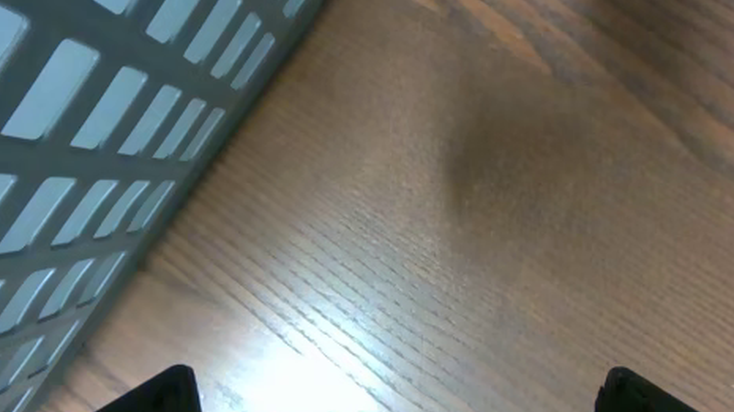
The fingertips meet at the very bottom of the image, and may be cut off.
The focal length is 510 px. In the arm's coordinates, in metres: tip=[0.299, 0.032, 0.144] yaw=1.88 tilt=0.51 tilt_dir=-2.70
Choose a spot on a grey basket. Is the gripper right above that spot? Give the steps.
Grey basket: pixel (90, 43)
Spot straight below the gripper: (412, 299)
Gap right in the image ≈ -0.072 m
Gap up in the image ≈ 0.074 m
Image right, in the arm's axes = (cos(yaw), sin(yaw)) = (cos(1.88), sin(1.88)) = (-0.304, 0.953)
Image up, in the arm's axes = (-sin(yaw), cos(yaw)) = (-0.953, -0.304)
Move = gap right × image right + gap up × image up = -0.072 × (-0.304, 0.953) + 0.074 × (-0.953, -0.304) = (-0.049, -0.091) m
New position = tip + move = (0.299, 0.032) + (-0.049, -0.091) = (0.250, -0.059) m
Length of the move = √((-0.049)² + (-0.091)²) = 0.103 m
Lined up (within 0.02 m)? 0.103 ≥ 0.02, so no
